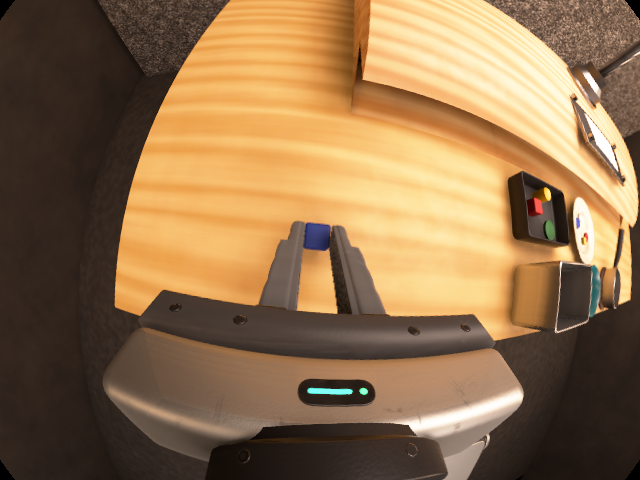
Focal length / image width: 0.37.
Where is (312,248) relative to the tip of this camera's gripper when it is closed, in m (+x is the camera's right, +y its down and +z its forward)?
(-0.004, 0.011, 0.003)

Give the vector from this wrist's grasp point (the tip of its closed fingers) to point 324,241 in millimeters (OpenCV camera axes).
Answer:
(6, 5, 2)

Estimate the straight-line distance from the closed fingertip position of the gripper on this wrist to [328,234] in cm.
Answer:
1.1

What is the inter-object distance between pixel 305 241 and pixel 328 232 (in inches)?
0.88

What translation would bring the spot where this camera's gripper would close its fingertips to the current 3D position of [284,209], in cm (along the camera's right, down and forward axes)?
(-3.5, -2.8, 3.2)

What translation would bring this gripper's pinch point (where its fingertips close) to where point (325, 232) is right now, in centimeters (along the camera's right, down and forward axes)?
(0.7, -0.3, 0.4)

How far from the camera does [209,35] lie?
0.891 feet

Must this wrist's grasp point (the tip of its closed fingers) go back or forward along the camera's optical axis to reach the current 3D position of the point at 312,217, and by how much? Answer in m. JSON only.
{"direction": "forward", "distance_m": 0.033}

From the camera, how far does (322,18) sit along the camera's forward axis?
0.962ft

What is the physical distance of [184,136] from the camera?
0.243 metres

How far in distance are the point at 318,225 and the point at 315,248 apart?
0.069ft

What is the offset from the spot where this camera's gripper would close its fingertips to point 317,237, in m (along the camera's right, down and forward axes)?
(0.000, 0.002, 0.003)

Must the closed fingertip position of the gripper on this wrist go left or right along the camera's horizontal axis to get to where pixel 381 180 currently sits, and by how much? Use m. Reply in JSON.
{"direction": "right", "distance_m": 0.072}

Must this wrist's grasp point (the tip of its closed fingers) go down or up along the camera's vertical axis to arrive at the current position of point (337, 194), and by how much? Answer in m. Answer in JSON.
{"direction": "up", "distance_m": 0.045}

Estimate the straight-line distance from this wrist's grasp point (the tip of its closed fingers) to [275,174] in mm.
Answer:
89

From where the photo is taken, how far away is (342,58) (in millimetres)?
278

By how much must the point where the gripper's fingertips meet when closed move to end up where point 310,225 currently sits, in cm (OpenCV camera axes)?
(-0.6, -0.9, 0.4)

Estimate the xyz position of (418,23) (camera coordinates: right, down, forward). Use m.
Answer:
(0.113, -0.248, 0.169)

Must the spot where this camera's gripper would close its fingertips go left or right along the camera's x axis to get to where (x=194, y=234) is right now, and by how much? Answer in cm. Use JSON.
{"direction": "left", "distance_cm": 13.4}

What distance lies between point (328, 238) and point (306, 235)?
0.020 m
